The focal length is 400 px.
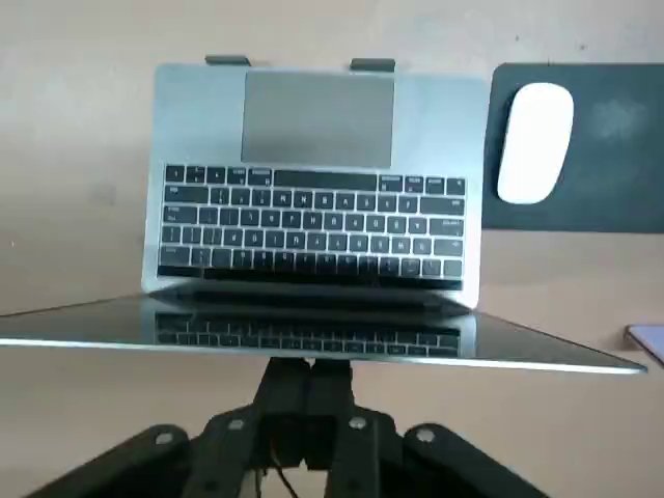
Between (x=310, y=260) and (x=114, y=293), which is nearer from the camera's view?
(x=310, y=260)

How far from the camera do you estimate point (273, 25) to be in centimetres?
37.8

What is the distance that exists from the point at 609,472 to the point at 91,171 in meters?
0.739

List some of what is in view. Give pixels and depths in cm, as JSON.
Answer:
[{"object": "keyboard", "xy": [312, 222], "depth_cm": 36.2}]

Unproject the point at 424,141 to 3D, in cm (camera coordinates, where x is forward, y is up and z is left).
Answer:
(36.1, 10.1, -8.1)

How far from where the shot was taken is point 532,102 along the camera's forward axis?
36.8cm

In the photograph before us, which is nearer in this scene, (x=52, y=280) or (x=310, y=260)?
(x=310, y=260)

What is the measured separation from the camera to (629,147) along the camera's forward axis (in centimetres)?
39.6

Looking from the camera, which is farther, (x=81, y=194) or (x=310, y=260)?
(x=81, y=194)

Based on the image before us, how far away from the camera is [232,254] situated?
36.3cm

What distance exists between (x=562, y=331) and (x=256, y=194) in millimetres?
380

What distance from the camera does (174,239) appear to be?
1.186 feet

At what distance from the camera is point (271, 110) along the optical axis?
362 mm

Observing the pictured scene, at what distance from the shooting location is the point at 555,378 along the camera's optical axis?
48.6 centimetres

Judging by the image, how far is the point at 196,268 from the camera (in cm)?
36.2

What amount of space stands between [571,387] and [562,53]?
0.379 metres

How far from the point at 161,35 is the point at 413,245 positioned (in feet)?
1.033

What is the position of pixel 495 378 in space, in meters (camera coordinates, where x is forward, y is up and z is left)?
(0.490, -0.153, -0.196)
